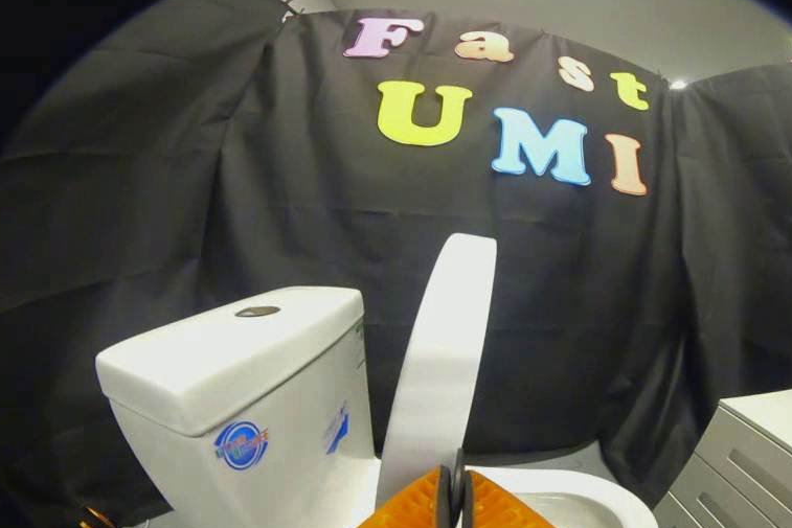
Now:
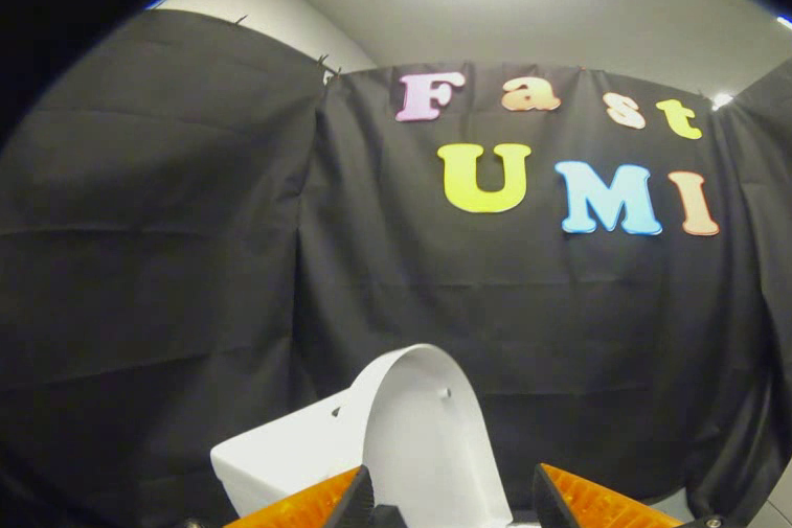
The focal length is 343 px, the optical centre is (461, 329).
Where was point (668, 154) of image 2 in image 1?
[610, 117]
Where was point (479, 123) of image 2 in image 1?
[427, 65]
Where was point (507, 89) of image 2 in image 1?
[464, 39]
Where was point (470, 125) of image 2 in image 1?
[417, 66]
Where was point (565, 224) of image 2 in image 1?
[495, 163]
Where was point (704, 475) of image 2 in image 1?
[618, 428]
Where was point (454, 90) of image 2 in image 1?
[410, 34]
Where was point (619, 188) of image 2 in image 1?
[554, 139]
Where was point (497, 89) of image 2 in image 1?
[454, 38]
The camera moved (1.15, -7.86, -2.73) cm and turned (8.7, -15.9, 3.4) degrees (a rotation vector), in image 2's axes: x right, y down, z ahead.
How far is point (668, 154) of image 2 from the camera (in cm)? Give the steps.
In image 1: (610, 117)
Lens distortion: too large to triangulate
Depth ≈ 101.3 cm
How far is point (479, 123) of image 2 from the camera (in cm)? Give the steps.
In image 1: (427, 65)
Lens distortion: too large to triangulate
Depth ≈ 108.8 cm
